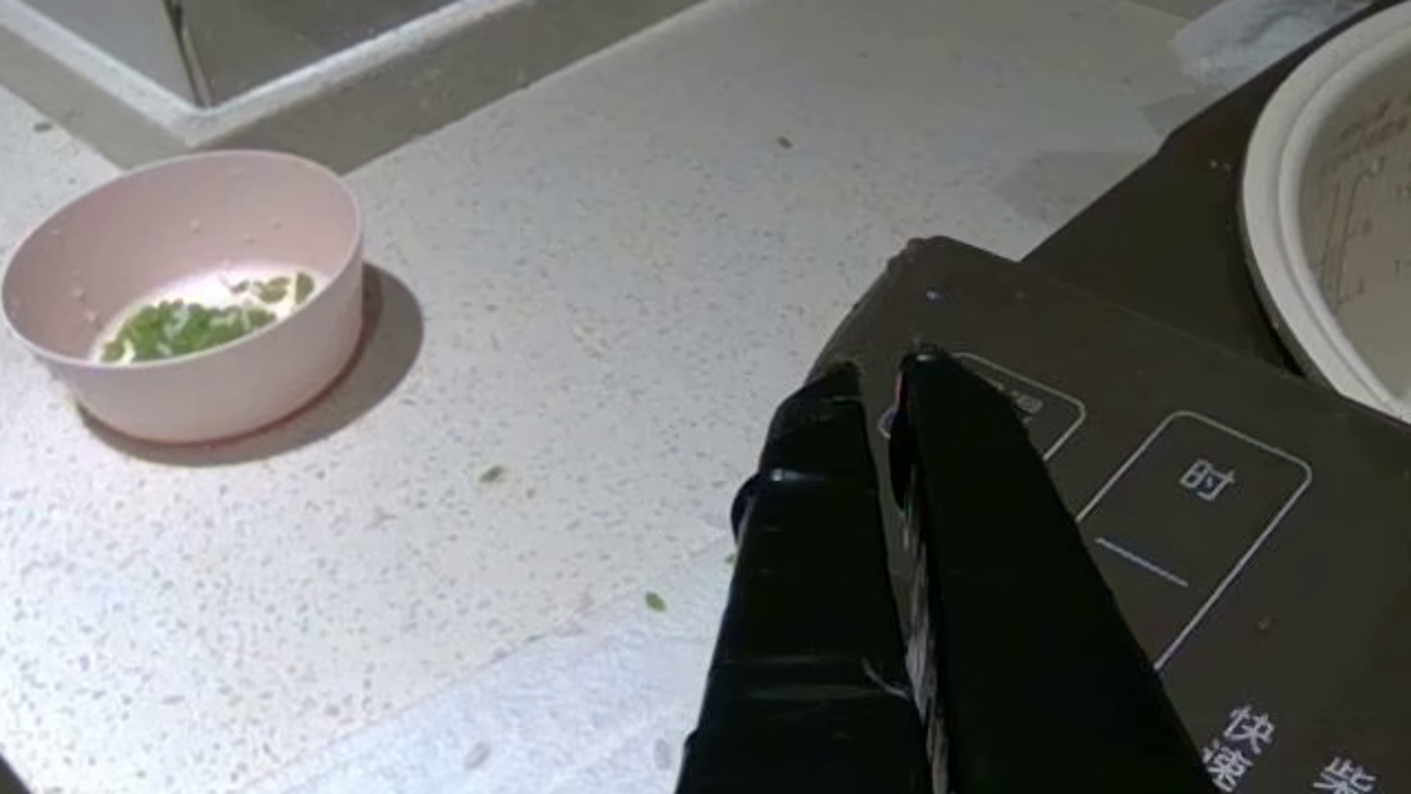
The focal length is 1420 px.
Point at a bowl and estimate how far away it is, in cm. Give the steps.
Position in the image: (192, 223)
Endpoints: (8, 321), (363, 277)
Apparent size = sqrt((363 - 8)^2 + (321 - 277)^2) = 358 px
Real size: about 11.9 cm
Depth = focal length * real size / apparent size = 1420 * 11.9 / 358 = 47.2 cm
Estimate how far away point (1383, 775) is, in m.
0.14
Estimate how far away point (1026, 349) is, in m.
0.18
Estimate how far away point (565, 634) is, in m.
0.40
